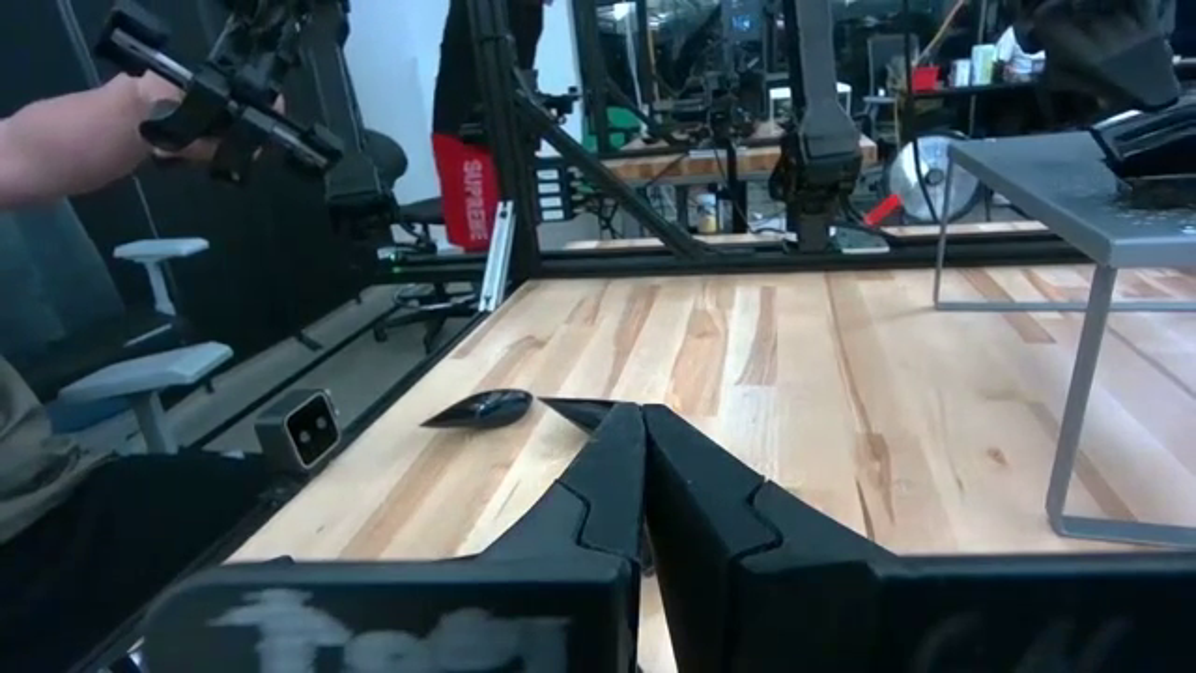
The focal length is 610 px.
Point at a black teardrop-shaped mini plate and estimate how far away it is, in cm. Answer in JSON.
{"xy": [488, 410], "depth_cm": 46.9}
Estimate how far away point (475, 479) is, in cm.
40.9
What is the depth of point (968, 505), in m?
0.328
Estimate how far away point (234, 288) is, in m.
2.608
